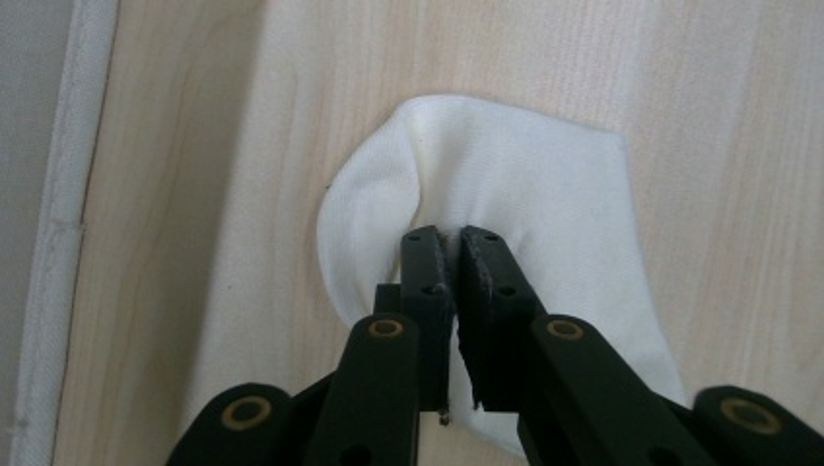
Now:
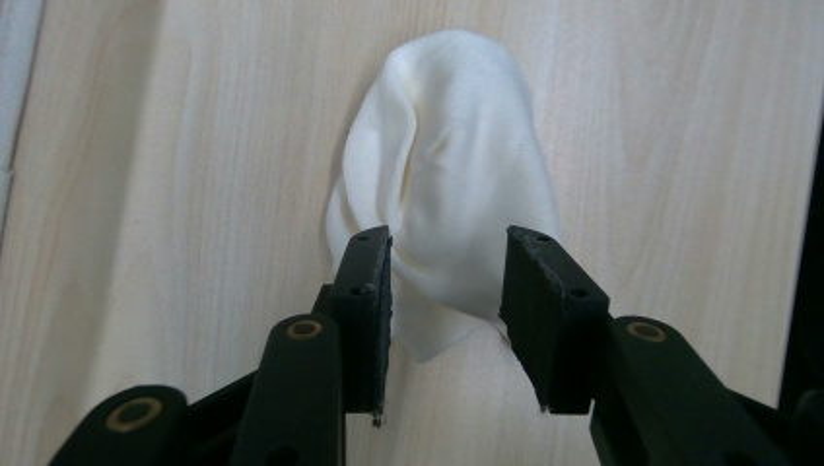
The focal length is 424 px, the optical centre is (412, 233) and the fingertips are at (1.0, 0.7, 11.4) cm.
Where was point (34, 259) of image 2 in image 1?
[110, 330]
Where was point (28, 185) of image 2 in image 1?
[102, 242]
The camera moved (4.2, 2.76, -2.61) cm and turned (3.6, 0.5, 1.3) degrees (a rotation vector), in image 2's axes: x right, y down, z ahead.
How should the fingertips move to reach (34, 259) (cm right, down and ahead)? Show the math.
Match in image 1: (110, 330)
Lens distortion: small
Without the rotation = (110, 330) rotated by (-3.6, -0.5, -1.3) degrees = (102, 366)
Disparity in y = 366 − 259 = 107 px
Pixels from centre = 366 − 233 = 133 px
Depth = (focal length × move down − pixels from centre × move ahead) ÷ disparity = (424 × 2.76 − 133 × (-2.61)) ÷ 107 = (1170.24 − (-347.13)) ÷ 107 = 1517.37 ÷ 107 = 14.2 cm
Right of the camera = (x − centre x) × depth ÷ focal length = (34 − 412) × 14.2 ÷ 424 = -12.7 cm
Down from the camera = (y − centre y) × depth ÷ focal length = (259 − 233) × 14.2 ÷ 424 = 0.9 cm
From the fingertips = (right, down, depth) − fingertips = (-12.7, 0.9, 14.2) − (1.0, 0.7, 11.4) = (-13.7, 0.2, 2.8) cm
Between the fingers? no
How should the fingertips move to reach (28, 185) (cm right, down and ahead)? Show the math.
Match in image 1: (102, 242)
Lens distortion: small
Without the rotation = (102, 242) rotated by (-3.6, -0.5, -1.3) degrees = (96, 276)
Disparity in y = 276 − 185 = 91 px
Pixels from centre = 276 − 233 = 43 px
Depth = (focal length × move down − pixels from centre × move ahead) ÷ disparity = (424 × 2.76 − 43 × (-2.61)) ÷ 91 = (1170.24 − (-112.23)) ÷ 91 = 1282.47 ÷ 91 = 14.1 cm
Right of the camera = (x − centre x) × depth ÷ focal length = (28 − 412) × 14.1 ÷ 424 = -12.8 cm
Down from the camera = (y − centre y) × depth ÷ focal length = (185 − 233) × 14.1 ÷ 424 = -1.6 cm
From the fingertips = (right, down, depth) − fingertips = (-12.8, -1.6, 14.1) − (1.0, 0.7, 11.4) = (-13.8, -2.3, 2.7) cm
Between the fingers? no
